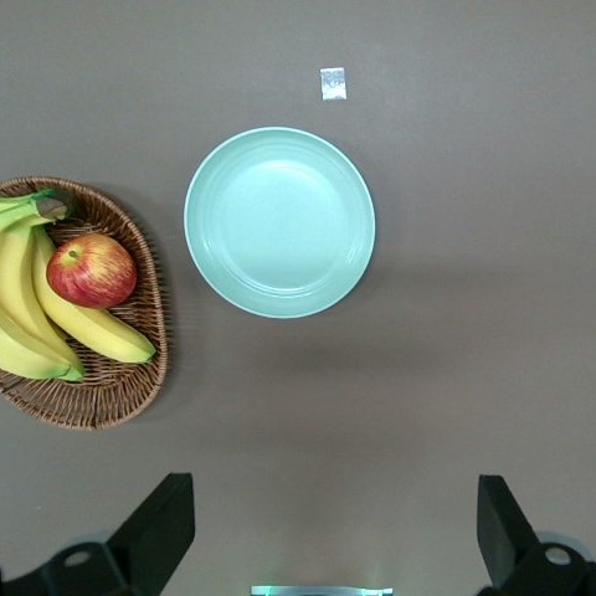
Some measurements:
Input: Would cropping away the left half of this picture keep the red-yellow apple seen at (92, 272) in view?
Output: no
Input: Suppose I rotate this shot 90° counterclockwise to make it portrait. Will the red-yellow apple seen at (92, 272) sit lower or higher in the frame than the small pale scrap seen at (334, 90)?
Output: lower
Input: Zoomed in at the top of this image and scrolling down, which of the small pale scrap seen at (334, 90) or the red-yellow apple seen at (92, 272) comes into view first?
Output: the small pale scrap
